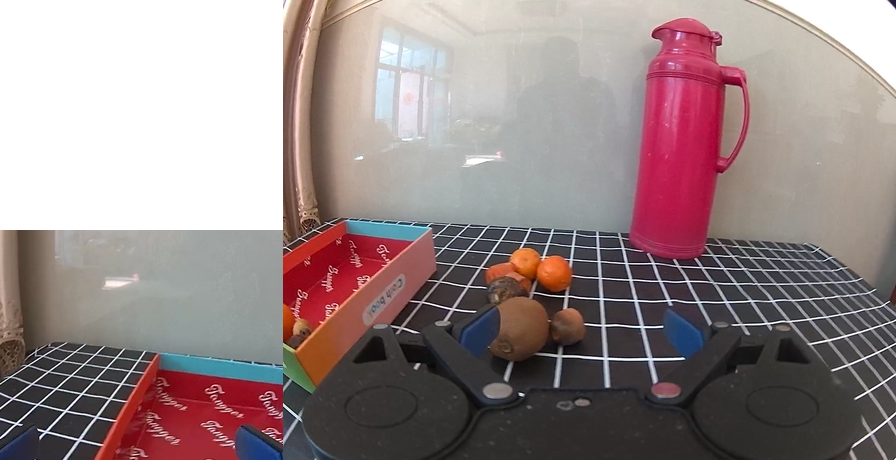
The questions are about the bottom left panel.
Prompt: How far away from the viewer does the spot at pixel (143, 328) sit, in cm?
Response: 58 centimetres

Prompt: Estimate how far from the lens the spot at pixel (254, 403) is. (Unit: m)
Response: 0.35 metres

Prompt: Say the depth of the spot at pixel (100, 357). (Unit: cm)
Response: 50 centimetres

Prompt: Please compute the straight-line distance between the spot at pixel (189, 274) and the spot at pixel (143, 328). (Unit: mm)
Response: 138 millimetres

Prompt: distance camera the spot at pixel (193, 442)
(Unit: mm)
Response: 283 millimetres

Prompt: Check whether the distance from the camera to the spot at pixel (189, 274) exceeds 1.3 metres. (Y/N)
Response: N

